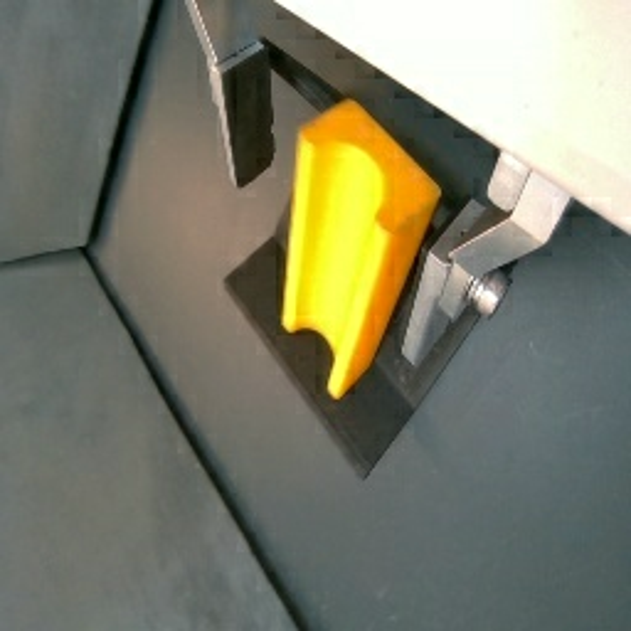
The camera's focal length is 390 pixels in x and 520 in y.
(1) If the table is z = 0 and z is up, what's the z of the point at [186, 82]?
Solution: Around 0.000 metres.
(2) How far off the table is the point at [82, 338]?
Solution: Around 0.030 metres.
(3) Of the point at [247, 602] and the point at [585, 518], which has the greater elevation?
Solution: The point at [247, 602].
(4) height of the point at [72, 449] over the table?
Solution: Around 0.059 metres.
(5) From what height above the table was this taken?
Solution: Around 0.210 metres.
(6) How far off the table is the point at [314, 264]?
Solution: Around 0.050 metres.
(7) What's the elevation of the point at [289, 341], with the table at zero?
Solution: Around 0.030 metres.
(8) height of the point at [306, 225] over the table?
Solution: Around 0.067 metres.
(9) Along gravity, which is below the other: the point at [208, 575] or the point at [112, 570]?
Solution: The point at [208, 575].
